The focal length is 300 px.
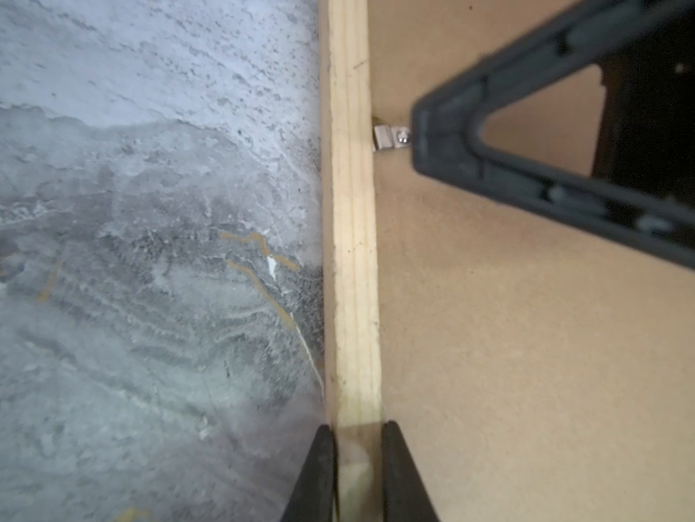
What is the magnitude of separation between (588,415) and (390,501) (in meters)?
0.099

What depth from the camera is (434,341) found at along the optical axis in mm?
105

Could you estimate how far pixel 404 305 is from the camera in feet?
0.344

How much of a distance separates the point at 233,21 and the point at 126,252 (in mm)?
86

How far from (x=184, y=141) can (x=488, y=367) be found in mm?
131

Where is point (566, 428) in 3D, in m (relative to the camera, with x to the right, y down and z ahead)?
(0.085, 0.060, 0.110)

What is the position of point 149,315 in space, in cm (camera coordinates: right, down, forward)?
(-6.2, 1.6, 9.6)

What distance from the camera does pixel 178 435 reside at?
9.4 centimetres

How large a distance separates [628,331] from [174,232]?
179mm

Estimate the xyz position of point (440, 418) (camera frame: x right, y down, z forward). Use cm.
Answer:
(3.3, 5.2, 10.3)

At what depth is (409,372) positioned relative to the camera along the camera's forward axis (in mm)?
102

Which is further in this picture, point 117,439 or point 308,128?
point 308,128

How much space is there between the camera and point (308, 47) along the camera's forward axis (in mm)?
120

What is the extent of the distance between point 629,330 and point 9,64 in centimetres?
23.7

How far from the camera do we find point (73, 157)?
0.317 feet

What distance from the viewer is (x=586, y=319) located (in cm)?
11.7

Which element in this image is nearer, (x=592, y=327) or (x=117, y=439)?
(x=117, y=439)

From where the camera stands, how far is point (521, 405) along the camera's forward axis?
0.355 ft

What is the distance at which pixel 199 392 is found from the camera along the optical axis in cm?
9.6

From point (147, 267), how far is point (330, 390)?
6.9 cm

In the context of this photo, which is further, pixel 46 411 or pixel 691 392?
pixel 691 392
